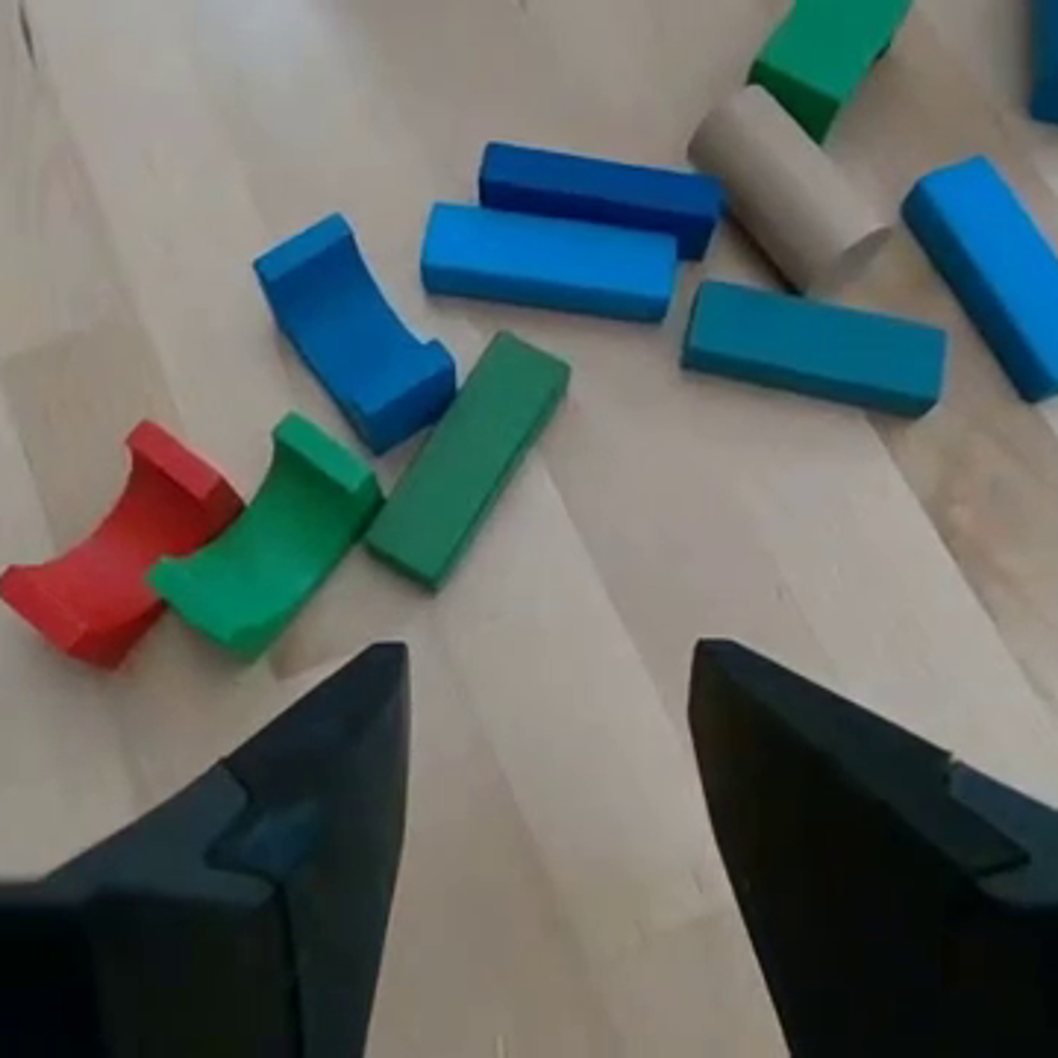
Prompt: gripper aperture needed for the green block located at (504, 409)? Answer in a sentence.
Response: A grasp on the green block located at (504, 409) requires a jaw opening of about 2.4 centimeters.

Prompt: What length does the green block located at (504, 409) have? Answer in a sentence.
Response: End to end, the green block located at (504, 409) spans about 7.5 centimeters.

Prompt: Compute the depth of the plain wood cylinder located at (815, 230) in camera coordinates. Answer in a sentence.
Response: Seen from the camera, the plain wood cylinder located at (815, 230) lies at a depth of 27.5 centimeters.

